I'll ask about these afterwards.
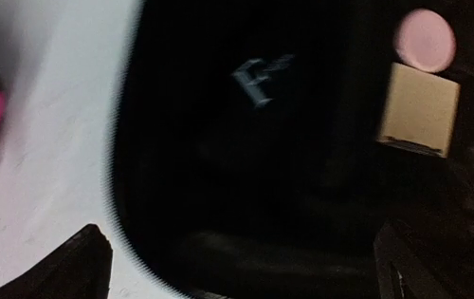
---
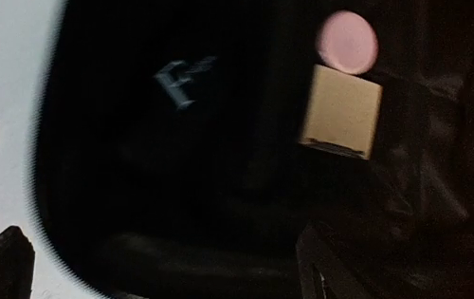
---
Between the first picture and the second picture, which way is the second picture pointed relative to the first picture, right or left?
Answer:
right
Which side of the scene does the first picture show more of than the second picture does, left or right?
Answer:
left
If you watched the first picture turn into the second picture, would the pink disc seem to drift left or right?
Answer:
left
